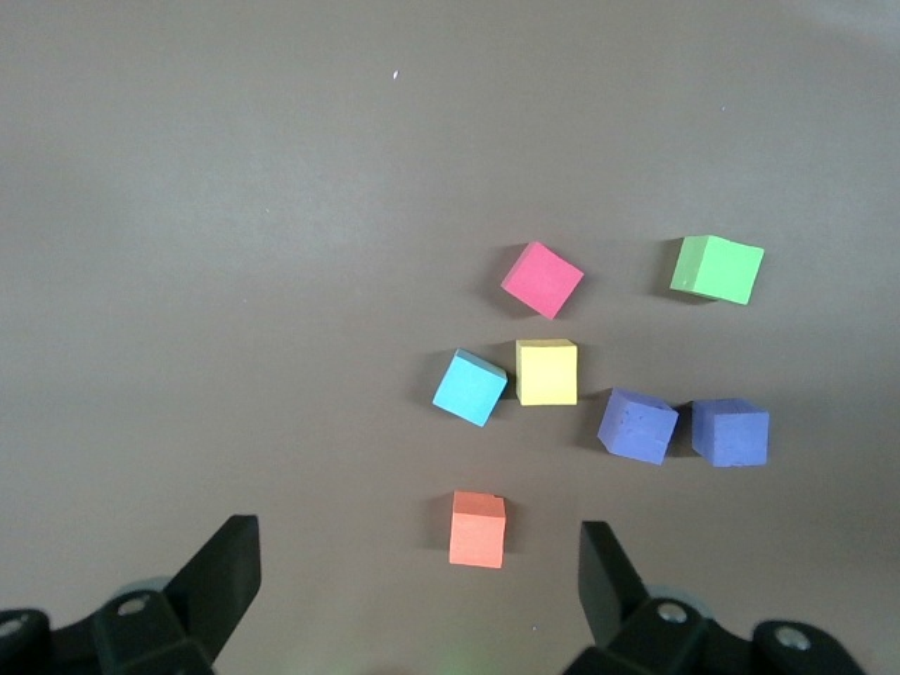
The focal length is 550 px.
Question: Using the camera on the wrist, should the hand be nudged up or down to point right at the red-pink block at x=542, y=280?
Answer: up

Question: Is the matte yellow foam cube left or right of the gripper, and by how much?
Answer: 106 millimeters to the right

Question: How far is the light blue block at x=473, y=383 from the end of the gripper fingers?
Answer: 424 millimeters

